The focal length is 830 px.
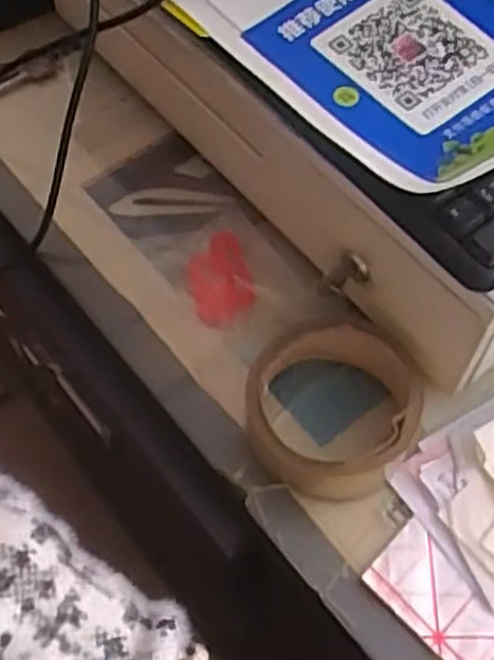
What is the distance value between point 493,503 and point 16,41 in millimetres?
463

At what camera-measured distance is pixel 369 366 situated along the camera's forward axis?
0.467 m

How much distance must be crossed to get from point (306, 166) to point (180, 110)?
0.132 metres

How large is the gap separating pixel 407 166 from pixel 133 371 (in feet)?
0.672

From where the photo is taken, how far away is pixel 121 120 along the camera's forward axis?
57.1cm

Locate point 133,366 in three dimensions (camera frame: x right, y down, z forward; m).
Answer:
(-0.066, 0.020, 0.491)

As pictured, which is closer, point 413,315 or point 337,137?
point 337,137

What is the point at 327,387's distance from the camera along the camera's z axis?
47.9 cm

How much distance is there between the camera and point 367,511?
449 mm

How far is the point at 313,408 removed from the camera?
0.478m

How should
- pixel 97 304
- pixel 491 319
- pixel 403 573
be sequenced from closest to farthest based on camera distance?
pixel 491 319 < pixel 403 573 < pixel 97 304

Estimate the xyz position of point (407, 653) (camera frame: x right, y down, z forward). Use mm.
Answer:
(79, 156, 414)

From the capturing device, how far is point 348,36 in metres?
0.424

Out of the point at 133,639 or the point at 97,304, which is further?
the point at 97,304

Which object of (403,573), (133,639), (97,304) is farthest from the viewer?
(97,304)

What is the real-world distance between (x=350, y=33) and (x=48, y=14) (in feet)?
0.951

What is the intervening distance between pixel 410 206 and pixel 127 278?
8.27 inches

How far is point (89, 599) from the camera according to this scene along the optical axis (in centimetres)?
33.2

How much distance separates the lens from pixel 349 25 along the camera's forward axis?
426 mm

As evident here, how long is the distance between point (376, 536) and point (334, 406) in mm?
75

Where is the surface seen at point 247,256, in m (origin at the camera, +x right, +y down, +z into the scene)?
(0.000, -0.046, 0.513)

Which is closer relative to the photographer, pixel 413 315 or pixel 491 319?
pixel 491 319

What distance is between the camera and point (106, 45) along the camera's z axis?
1.809 feet
